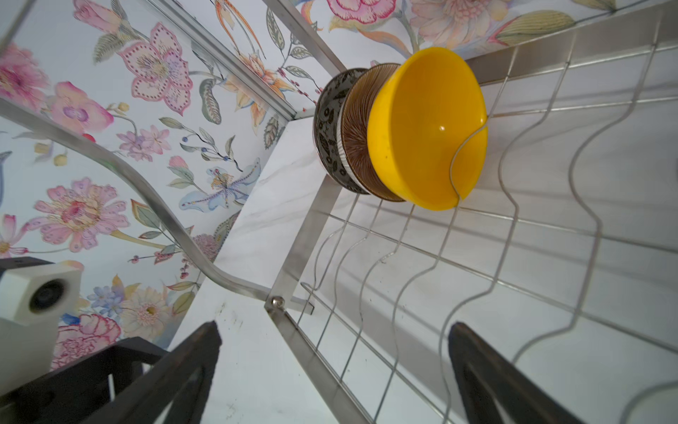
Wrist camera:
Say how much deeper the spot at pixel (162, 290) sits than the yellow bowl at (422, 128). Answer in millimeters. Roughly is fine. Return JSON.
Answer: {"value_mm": 435}
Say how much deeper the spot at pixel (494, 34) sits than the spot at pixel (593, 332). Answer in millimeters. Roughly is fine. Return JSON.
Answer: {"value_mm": 134}
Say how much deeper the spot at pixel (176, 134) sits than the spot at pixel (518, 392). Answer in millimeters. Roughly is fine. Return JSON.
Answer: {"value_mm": 522}
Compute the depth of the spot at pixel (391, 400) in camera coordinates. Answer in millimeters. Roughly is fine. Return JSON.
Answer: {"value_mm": 198}
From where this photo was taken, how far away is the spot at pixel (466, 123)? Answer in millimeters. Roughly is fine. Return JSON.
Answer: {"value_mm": 202}
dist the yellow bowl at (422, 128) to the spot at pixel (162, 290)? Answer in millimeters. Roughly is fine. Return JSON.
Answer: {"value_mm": 734}
